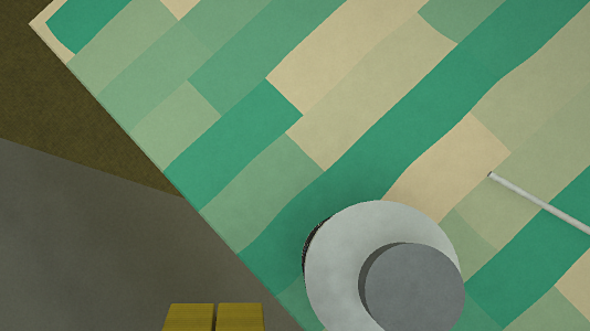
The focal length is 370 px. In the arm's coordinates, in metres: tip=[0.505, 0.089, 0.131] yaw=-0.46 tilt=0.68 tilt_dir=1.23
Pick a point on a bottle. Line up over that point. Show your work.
Bottle: at (387, 280)
Where the gripper would land if it went straight down: (270, 265)
Gap right in the image ≈ 0.046 m
Gap up in the image ≈ 0.006 m (measured in the arm's xy plane; from this camera angle, the point appears below the landing spot)
Image right, in the arm's axes = (cos(yaw), sin(yaw)) = (cos(-0.46), sin(-0.46)) = (0.896, -0.444)
Image up, in the arm's axes = (-sin(yaw), cos(yaw)) = (0.444, 0.896)
Move = gap right × image right + gap up × image up = 0.046 × (0.896, -0.444) + 0.006 × (0.444, 0.896) = (0.044, -0.015) m
Goal = tip + move = (0.505, 0.089) + (0.044, -0.015) = (0.549, 0.074) m
Length of the move = √(0.044² + (-0.015)²) = 0.046 m
Lined up before moving (within 0.02 m)? 0.046 ≥ 0.02, so no
